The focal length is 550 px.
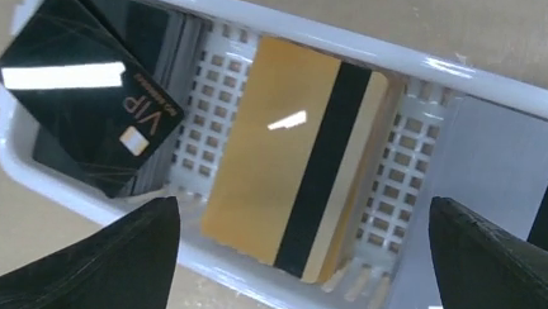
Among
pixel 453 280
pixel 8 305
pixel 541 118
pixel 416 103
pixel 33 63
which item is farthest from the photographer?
pixel 33 63

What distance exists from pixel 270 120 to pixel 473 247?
12.3 cm

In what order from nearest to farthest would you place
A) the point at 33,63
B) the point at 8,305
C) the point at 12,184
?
1. the point at 8,305
2. the point at 33,63
3. the point at 12,184

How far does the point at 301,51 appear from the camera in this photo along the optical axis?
0.21 m

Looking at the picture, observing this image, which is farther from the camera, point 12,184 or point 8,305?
point 12,184

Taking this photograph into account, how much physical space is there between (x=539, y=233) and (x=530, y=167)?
2.2cm

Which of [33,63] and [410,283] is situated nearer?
[410,283]

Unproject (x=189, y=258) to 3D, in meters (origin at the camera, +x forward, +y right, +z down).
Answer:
(0.227, -0.033, 0.042)

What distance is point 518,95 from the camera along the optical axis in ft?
0.58

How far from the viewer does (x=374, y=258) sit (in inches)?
9.35

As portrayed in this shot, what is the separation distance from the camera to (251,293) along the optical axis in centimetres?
21.8

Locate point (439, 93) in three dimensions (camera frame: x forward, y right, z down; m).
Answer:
(0.223, 0.069, -0.025)

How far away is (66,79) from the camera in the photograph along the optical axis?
0.25 meters

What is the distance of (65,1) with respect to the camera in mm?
246

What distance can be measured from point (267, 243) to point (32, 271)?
136 millimetres

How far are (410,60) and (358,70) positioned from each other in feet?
0.07

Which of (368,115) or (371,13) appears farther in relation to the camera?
(371,13)

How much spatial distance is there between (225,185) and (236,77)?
55mm

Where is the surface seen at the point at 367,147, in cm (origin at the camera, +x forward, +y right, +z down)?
(20.8, 3.6, -0.3)

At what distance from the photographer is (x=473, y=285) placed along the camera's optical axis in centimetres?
10.8

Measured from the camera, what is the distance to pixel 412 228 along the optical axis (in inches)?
7.97

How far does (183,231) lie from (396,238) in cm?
9.0

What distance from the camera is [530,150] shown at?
0.593 feet
